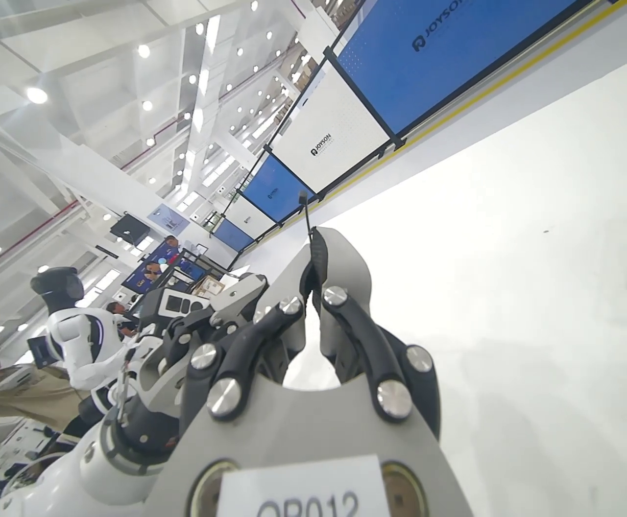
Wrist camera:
<question>How far into the scene is pixel 508,469, counting from the camera?</question>
<answer>around 5.3 in</answer>
<question>Camera-to-pixel 62,115 range?</question>
<answer>around 183.9 in</answer>
<question>what is distance of pixel 572,119 to the camera</question>
<answer>around 9.9 in</answer>
